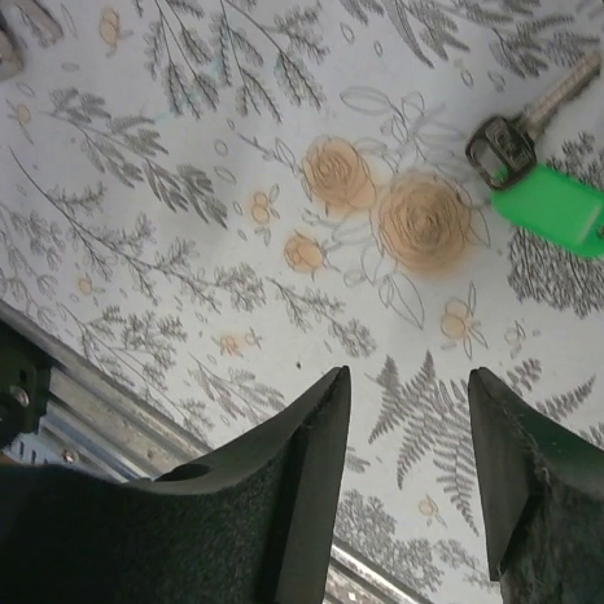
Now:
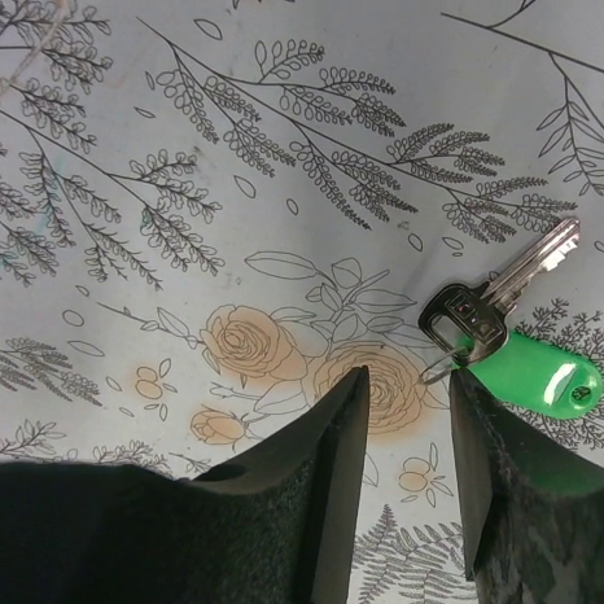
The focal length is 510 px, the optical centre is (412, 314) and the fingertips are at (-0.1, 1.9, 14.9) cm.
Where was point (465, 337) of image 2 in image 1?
[503, 169]
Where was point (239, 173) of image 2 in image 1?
[344, 21]
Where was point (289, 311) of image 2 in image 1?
[367, 142]
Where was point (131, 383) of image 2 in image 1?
[249, 207]
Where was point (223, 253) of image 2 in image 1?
[326, 90]
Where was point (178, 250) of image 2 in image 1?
[296, 89]
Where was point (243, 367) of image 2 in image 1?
[328, 195]
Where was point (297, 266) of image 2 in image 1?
[377, 101]
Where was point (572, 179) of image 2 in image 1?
[596, 15]
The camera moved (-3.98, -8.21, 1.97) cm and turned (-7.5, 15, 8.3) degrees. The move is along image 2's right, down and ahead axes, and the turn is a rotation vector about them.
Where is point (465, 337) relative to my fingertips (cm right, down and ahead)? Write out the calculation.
In image 1: (503, 169)
Lens distortion: small
With the camera's turn undone = (503, 169) rotated by (7.5, -15, -8.3) degrees = (342, 92)
Parallax in y = 92 - 337 = -245 px
Pixels from centre = 92 - 314 = -222 px
Depth = (focal length × move down - pixels from centre × move ahead) / parallax = (510 × (-8.21) - (-222) × 1.97) / (-245) = (-4187.1 - (-437.34)) / (-245) = -3749.76 / (-245) = 15.3 cm
Right of the camera = (x - centre x) × depth / focal length = (465 - 412) × 15.3 / 510 = 1.6 cm
Down from the camera = (y - centre y) × depth / focal length = (337 - 314) × 15.3 / 510 = 0.7 cm
Offset = (right, down, depth) - fingertips = (1.6, 0.7, 15.3) - (-0.1, 1.9, 14.9) = (1.7, -1.2, 0.4) cm
Between the fingers? maybe
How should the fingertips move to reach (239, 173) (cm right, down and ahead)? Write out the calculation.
In image 1: (344, 21)
Lens distortion: small
With the camera's turn undone = (344, 21) rotated by (7.5, -15, -8.3) degrees = (129, -82)
Parallax in y = -82 - 173 = -255 px
Pixels from centre = -82 - 314 = -396 px
Depth = (focal length × move down - pixels from centre × move ahead) / parallax = (510 × (-8.21) - (-396) × 1.97) / (-255) = (-4187.1 - (-780.12)) / (-255) = -3406.98 / (-255) = 13.4 cm
Right of the camera = (x - centre x) × depth / focal length = (239 - 412) × 13.4 / 510 = -4.5 cm
Down from the camera = (y - centre y) × depth / focal length = (173 - 314) × 13.4 / 510 = -3.7 cm
Offset = (right, down, depth) - fingertips = (-4.5, -3.7, 13.4) - (-0.1, 1.9, 14.9) = (-4.4, -5.6, -1.5) cm
Between the fingers? no
